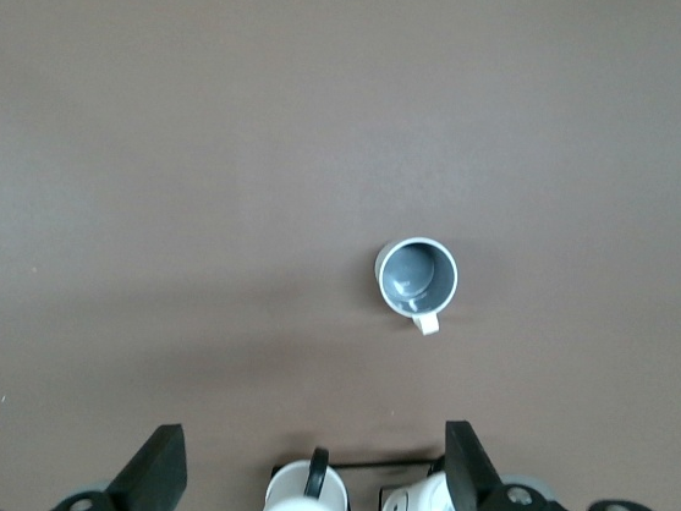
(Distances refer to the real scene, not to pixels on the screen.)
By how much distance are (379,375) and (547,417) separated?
0.225 m

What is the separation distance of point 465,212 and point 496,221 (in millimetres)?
41

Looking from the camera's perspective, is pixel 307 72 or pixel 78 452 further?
pixel 78 452

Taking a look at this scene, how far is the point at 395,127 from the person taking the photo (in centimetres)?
57.0

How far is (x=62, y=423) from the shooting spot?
0.605 m

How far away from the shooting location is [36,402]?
60.2cm

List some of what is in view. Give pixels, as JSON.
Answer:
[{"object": "mug rack", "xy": [313, 456]}]

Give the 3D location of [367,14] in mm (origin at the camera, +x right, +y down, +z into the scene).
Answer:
(32, -285, 557)

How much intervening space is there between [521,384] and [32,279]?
629 mm

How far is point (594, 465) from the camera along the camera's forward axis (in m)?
0.608

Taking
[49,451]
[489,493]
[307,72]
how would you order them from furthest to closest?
[49,451]
[307,72]
[489,493]

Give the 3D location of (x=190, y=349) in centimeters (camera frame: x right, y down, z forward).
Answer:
(-18.9, 11.8, 59.6)

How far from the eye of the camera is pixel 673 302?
0.588 m

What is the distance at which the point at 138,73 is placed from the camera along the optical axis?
564 mm

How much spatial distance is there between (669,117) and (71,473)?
0.877m

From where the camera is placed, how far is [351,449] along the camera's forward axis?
607 mm

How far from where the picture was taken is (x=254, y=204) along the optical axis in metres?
0.579
